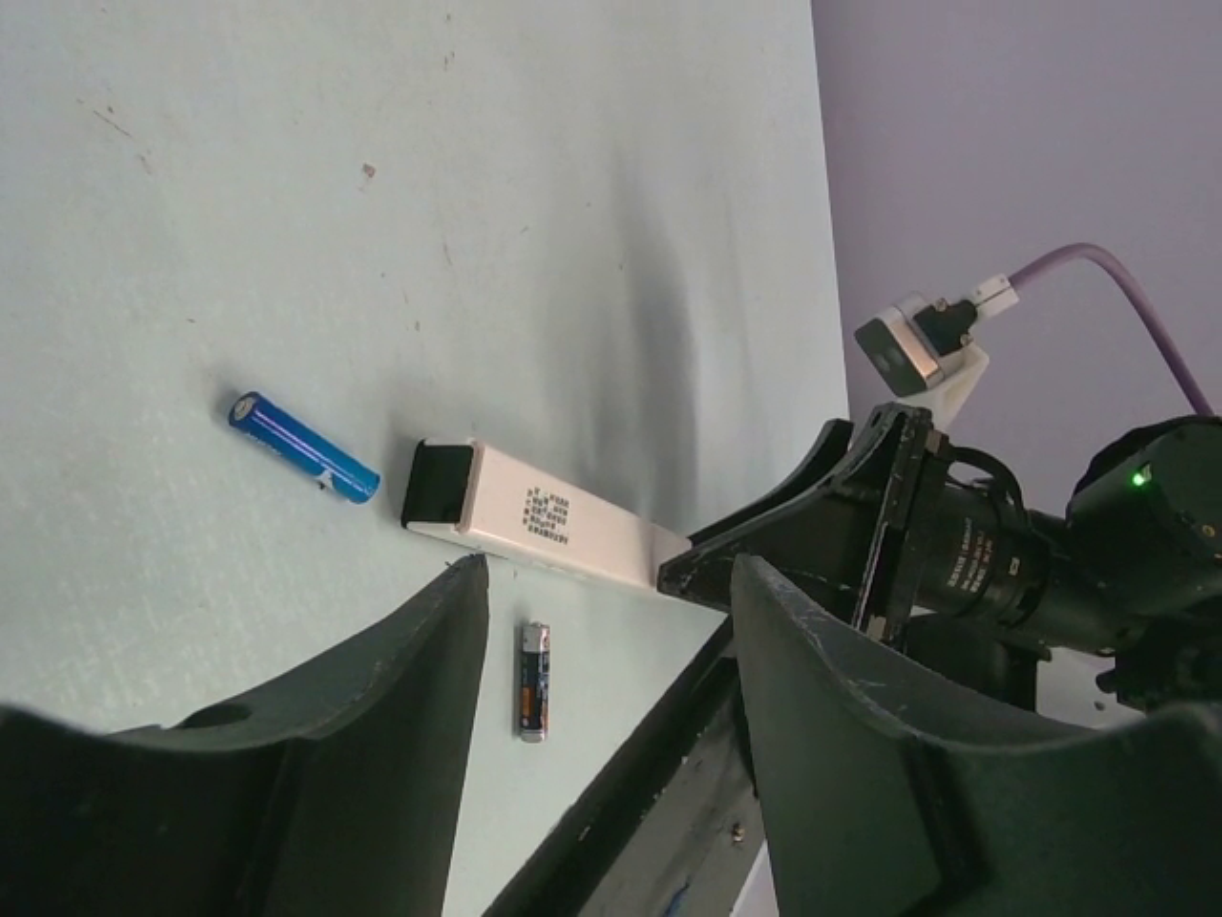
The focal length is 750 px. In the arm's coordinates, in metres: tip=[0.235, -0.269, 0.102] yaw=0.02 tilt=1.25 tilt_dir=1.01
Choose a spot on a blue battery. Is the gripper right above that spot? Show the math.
Blue battery: at (252, 415)
Going straight down, the gripper lands at: (300, 540)
Offset right in the image ≈ -0.019 m
Offset up in the image ≈ 0.031 m
Image right, in the arm's axes = (cos(yaw), sin(yaw)) = (cos(0.02), sin(0.02)) = (1.000, 0.020)
Image up, in the arm's axes = (-sin(yaw), cos(yaw)) = (-0.020, 1.000)
Move = offset right × image right + offset up × image up = -0.019 × (1.000, 0.020) + 0.031 × (-0.020, 1.000) = (-0.020, 0.031) m
New position = tip + move = (0.235, -0.269) + (-0.020, 0.031) = (0.215, -0.238) m
Length of the move = √((-0.020)² + 0.031²) = 0.037 m
Lined up (within 0.02 m)? 0.037 ≥ 0.02, so no
